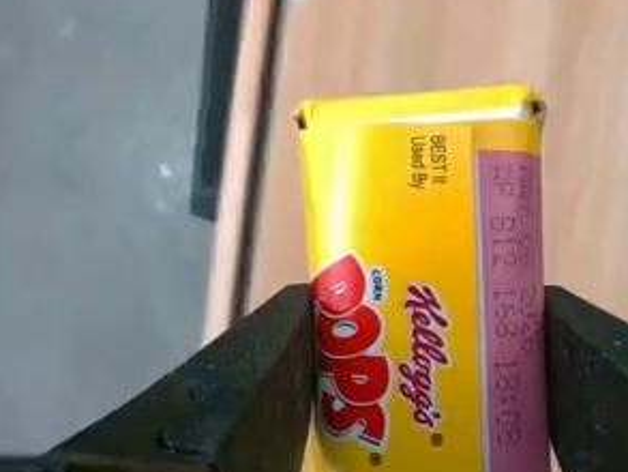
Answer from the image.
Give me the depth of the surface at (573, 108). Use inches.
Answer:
11.4
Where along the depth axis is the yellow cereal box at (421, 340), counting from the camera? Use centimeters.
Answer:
9.1
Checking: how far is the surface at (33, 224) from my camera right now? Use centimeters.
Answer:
144.5
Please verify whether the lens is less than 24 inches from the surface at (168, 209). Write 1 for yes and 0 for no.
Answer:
0
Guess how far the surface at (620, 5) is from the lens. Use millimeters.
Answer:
284
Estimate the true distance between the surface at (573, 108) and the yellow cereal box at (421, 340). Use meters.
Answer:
0.233
